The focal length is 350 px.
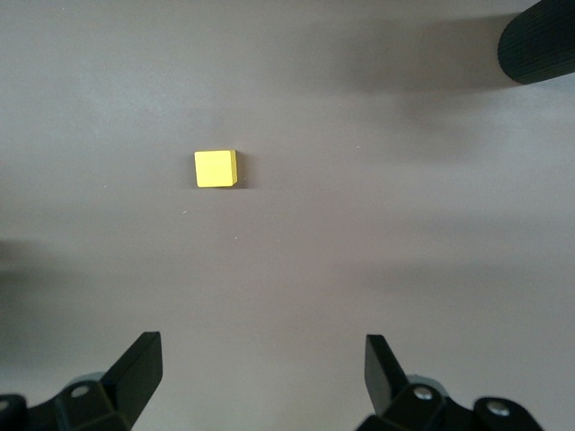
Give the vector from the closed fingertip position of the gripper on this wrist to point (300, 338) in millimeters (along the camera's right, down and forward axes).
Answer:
(29, 143, 416)

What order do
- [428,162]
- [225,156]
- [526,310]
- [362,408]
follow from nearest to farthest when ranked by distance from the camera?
1. [225,156]
2. [428,162]
3. [526,310]
4. [362,408]

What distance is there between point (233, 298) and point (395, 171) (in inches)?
12.85

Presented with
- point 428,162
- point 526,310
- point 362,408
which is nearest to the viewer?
point 428,162

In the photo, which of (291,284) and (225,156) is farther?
(291,284)

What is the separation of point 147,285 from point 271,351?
0.235 meters

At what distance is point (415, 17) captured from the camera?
0.472 m

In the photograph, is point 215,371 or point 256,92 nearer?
point 256,92

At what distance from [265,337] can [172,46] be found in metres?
0.473

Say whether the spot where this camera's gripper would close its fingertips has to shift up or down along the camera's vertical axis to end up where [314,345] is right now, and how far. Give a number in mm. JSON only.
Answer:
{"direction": "down", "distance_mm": 155}

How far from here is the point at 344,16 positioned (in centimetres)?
47.6

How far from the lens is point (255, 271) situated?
559 millimetres

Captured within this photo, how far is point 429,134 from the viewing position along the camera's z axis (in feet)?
1.651

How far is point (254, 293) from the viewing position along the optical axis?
567mm

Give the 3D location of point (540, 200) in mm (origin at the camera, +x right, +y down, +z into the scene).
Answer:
(375, -24, 516)

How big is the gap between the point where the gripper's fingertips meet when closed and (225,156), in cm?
35.1

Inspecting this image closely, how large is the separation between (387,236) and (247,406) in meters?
0.388

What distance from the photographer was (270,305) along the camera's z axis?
57.0cm

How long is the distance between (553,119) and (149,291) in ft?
2.194

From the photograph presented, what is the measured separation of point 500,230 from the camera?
1.730ft

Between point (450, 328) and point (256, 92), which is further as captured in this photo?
point (450, 328)

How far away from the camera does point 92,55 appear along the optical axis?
19.72 inches

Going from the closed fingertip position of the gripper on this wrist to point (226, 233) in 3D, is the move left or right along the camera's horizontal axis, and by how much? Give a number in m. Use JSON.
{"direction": "left", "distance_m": 0.088}

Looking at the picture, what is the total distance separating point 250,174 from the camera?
52.7cm

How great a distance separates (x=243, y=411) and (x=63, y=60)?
0.638 m

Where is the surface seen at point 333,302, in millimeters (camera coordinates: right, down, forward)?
(71, 138, 563)

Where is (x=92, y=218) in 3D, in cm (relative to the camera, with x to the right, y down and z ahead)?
(-31.5, 0.3, 55.2)
